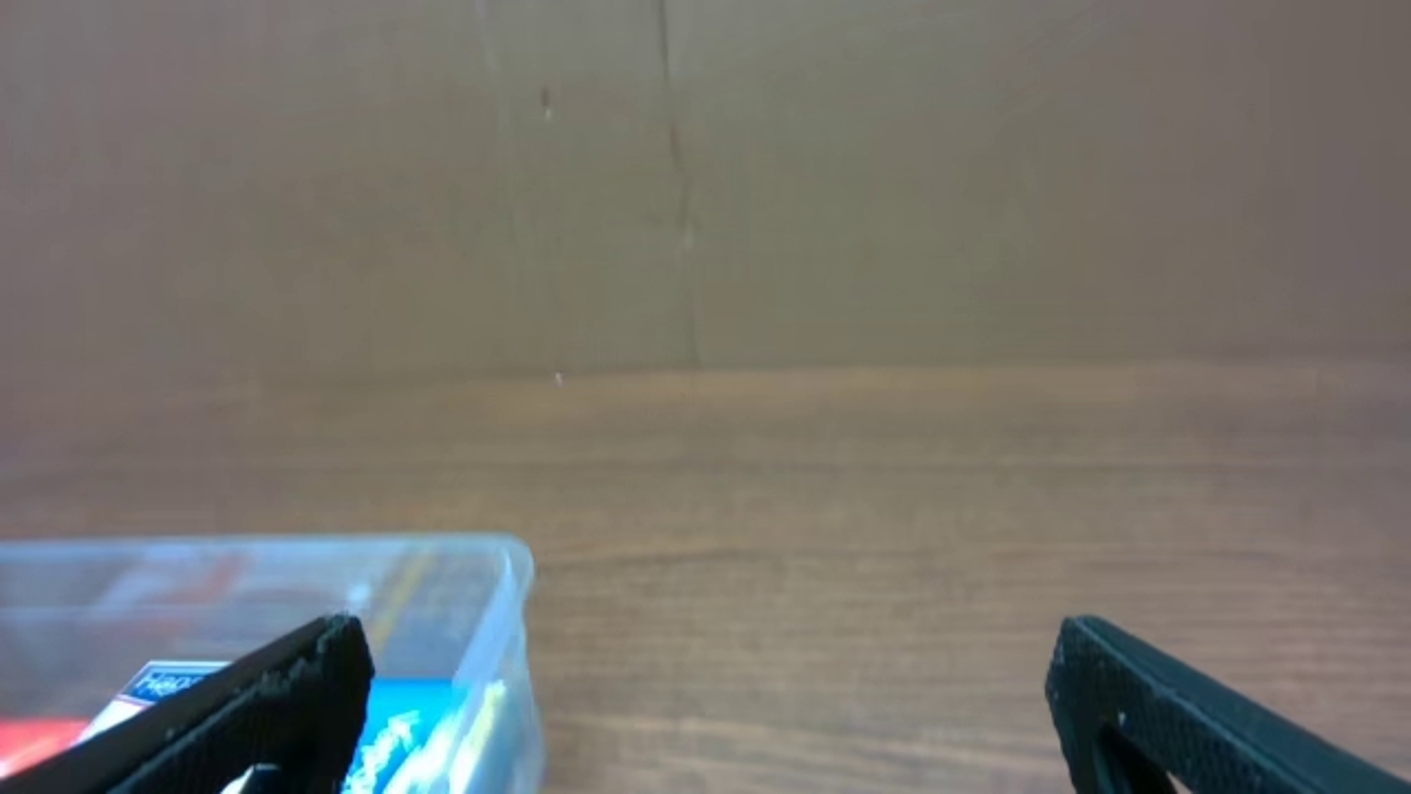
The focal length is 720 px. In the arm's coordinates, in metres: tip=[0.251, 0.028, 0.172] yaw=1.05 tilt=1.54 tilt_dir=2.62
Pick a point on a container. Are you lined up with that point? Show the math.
Container: pixel (115, 605)
Going straight down, the gripper lands: below the picture
Offset right in the picture ~ -0.266 m
Offset up in the picture ~ 0.166 m
Picture right, in the arm's axes = (cos(yaw), sin(yaw)) = (cos(1.05), sin(1.05)) = (0.498, 0.867)
Picture up, in the arm's axes = (-sin(yaw), cos(yaw)) = (-0.867, 0.498)
Move = offset right * picture right + offset up * picture up = -0.266 * (0.498, 0.867) + 0.166 * (-0.867, 0.498) = (-0.276, -0.148) m
New position = tip + move = (0.251, 0.028) + (-0.276, -0.148) = (-0.025, -0.120) m
Length of the move = sqrt((-0.276)**2 + (-0.148)**2) = 0.313 m
Lined up (within 0.02 m)? 0.313 >= 0.02, so no
